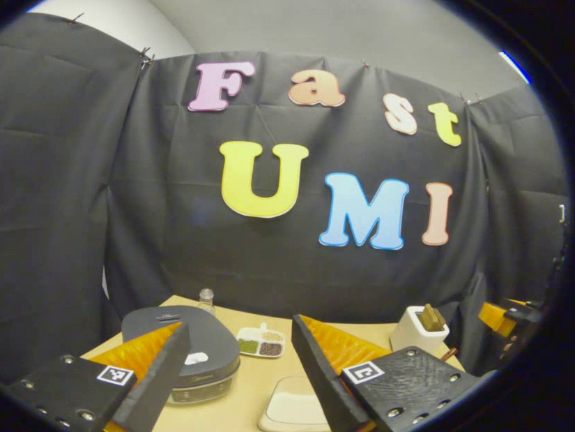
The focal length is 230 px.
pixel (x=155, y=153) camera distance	0.857 metres.
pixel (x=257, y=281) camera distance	0.922 metres.
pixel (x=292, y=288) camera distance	0.928 metres.
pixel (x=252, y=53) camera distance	0.869 metres.
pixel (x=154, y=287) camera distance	0.888 metres.
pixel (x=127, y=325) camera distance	0.341 metres.
